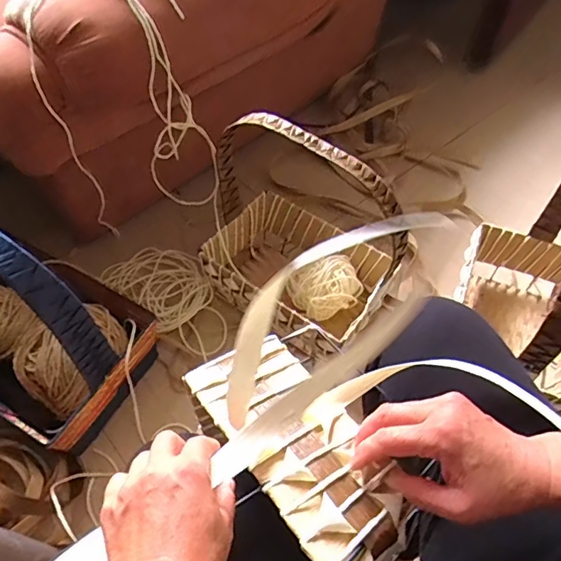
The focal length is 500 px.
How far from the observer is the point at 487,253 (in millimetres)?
1115

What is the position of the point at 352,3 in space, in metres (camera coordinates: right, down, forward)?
(0.177, -0.680, 1.219)

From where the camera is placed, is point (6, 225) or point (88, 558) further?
point (6, 225)

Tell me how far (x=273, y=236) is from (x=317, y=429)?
2.546 feet

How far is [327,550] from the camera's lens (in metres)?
0.364

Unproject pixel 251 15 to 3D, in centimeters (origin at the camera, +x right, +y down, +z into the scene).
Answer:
(-5.6, -51.1, 96.1)

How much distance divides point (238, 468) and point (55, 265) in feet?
2.265

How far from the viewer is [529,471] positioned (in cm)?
34.5

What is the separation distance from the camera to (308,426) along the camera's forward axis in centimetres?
43.4

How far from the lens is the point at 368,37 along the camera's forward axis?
1.378 metres

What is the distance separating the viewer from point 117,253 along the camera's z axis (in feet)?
3.927

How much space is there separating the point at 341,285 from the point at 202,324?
0.318 metres

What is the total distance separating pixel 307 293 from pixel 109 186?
515mm

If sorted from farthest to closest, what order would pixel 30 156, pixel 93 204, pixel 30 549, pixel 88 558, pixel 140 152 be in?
pixel 140 152
pixel 93 204
pixel 30 156
pixel 30 549
pixel 88 558

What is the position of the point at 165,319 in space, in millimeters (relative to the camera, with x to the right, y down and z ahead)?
(-241, 83, 1046)

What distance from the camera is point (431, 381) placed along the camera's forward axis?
0.473 metres

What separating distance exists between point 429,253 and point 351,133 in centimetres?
43.9

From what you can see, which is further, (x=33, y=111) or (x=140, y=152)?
(x=140, y=152)

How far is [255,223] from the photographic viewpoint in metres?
1.124

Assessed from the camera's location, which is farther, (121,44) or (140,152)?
(140,152)

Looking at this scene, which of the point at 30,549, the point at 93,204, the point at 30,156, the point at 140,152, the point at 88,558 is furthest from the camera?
the point at 140,152

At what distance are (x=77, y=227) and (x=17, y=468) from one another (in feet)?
1.557

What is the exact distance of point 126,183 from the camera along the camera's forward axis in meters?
1.128
